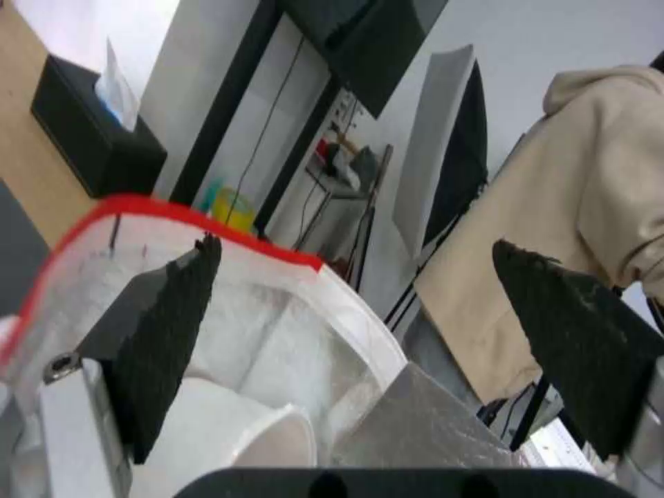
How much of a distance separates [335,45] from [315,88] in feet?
1.13

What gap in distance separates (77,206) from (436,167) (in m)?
1.26

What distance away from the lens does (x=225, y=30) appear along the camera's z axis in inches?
32.02

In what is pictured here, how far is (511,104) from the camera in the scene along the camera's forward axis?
2.44 meters

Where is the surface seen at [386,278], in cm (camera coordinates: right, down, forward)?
(45.5, 19.6, 283.7)

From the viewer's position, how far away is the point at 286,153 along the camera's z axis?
131.6cm

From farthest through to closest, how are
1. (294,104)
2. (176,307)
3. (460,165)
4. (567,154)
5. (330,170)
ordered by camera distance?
1. (330,170)
2. (460,165)
3. (294,104)
4. (567,154)
5. (176,307)

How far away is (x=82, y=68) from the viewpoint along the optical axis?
25.71 inches

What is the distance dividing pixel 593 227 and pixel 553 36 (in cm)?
216.0

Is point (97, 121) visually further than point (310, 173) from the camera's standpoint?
No

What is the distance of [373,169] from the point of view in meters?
2.37

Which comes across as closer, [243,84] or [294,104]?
[243,84]

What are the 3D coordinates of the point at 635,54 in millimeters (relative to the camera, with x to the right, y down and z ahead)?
(1984, -944, 2176)

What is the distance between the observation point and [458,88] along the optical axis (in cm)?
130.0

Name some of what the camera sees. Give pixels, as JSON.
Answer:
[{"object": "white round bowl", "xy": [235, 428]}]

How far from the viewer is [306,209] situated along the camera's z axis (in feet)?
5.64

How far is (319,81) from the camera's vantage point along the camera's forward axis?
47.70 inches

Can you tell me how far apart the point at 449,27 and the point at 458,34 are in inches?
3.21
